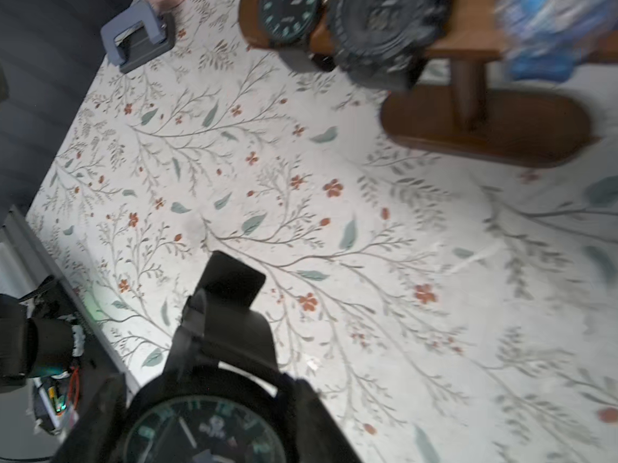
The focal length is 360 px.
The spot at (528, 299) lies at roughly two hundred eighty-seven millimetres from the camera.
The spot at (350, 75) lies at roughly one hundred ninety-three millimetres from the camera.
The spot at (93, 185) lies at roughly four hundred sixty-seven millimetres from the camera.
